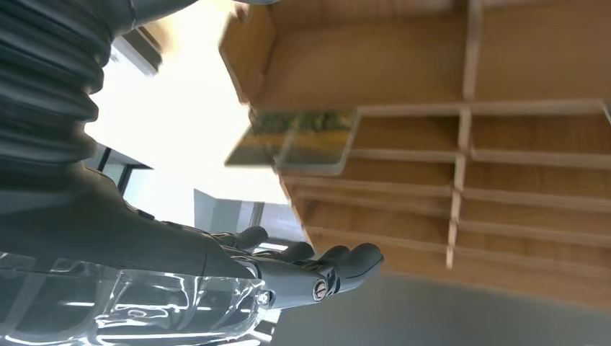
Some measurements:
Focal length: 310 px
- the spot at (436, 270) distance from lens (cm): 20.2
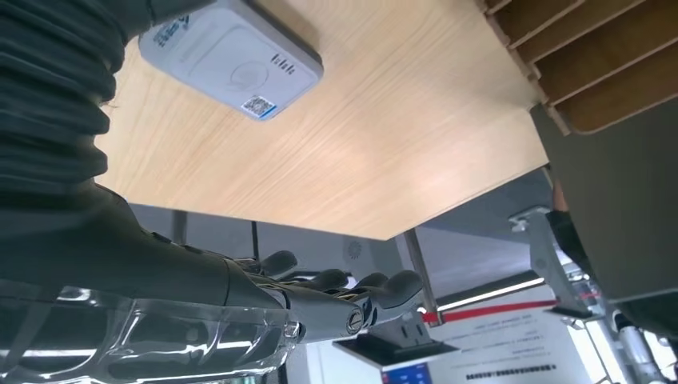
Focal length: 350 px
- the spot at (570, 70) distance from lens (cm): 21.0
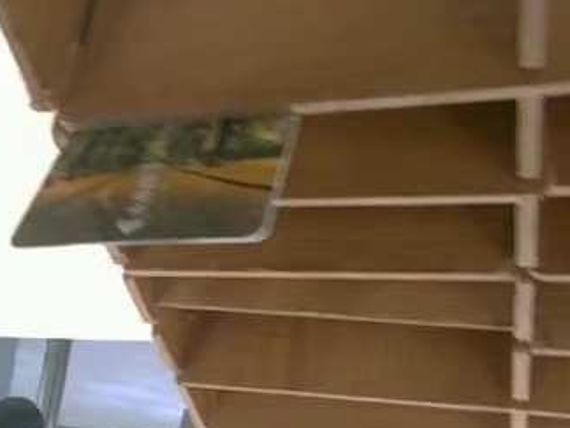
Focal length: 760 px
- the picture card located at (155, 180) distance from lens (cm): 14.6
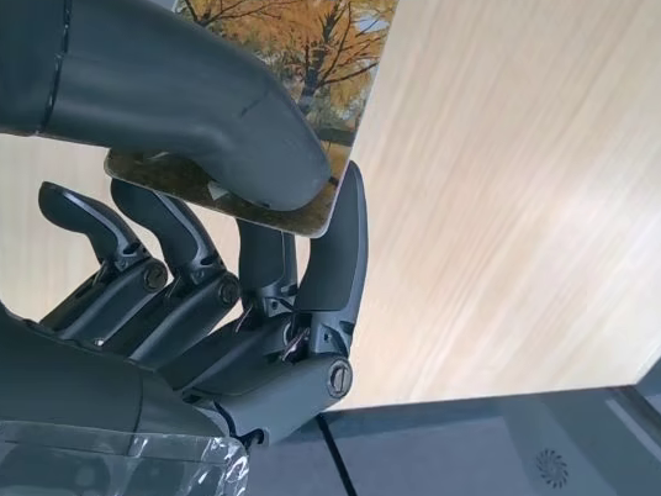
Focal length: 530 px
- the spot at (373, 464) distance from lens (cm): 193.6
